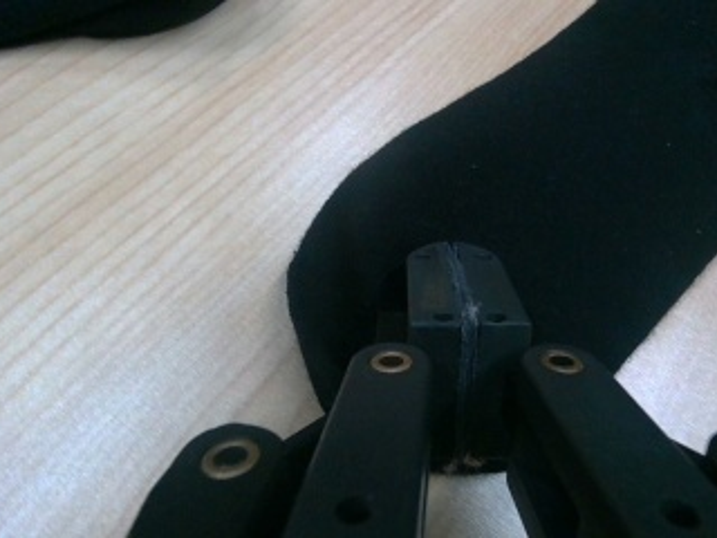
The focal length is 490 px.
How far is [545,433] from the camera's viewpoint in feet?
0.20

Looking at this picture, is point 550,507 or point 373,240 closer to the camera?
point 550,507

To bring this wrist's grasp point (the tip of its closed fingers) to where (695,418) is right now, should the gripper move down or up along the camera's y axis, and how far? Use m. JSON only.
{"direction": "down", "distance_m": 0.026}

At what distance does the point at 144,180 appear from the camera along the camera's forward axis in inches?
5.09

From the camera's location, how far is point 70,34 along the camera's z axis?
0.15 m

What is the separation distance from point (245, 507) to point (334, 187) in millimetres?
89

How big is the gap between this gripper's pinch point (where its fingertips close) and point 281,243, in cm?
4.2

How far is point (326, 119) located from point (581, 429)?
10.9cm

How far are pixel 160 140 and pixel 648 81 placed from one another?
0.14 m

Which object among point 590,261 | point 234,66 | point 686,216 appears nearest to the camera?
point 590,261

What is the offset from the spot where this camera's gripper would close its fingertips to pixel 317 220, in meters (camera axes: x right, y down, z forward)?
(-0.030, -0.019, 0.003)

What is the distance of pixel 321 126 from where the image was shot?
137mm

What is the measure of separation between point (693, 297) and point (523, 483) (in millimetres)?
77

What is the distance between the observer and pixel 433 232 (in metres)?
0.10

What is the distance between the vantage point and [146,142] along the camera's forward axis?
0.442ft

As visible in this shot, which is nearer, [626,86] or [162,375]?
[162,375]

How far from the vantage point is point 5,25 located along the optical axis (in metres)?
0.14

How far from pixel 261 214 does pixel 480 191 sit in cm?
5.5

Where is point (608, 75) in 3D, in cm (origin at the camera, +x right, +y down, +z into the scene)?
(7.7, -6.0, 14.3)

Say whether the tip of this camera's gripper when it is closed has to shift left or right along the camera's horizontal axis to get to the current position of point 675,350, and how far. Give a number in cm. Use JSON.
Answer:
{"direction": "right", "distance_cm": 5.5}

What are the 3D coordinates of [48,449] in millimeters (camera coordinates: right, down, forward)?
(-61, 35, 101)

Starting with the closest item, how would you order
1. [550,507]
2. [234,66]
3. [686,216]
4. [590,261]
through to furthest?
[550,507] → [590,261] → [686,216] → [234,66]

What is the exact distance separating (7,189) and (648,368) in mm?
161

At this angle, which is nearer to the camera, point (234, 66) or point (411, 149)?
point (411, 149)

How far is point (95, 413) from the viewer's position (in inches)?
4.08

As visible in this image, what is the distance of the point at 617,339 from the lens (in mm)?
96

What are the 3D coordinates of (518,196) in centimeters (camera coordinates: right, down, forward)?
(3.7, -1.7, 11.0)
